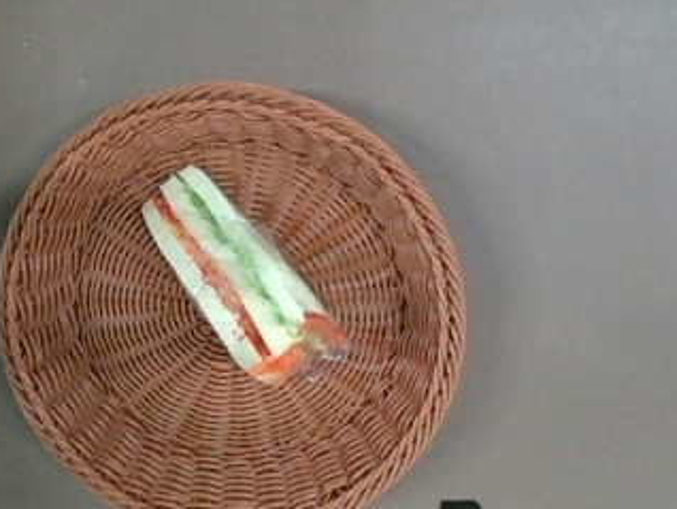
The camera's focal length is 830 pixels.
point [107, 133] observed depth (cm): 48.5
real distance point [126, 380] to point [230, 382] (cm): 7.2
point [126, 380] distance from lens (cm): 56.4
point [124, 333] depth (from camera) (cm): 55.6
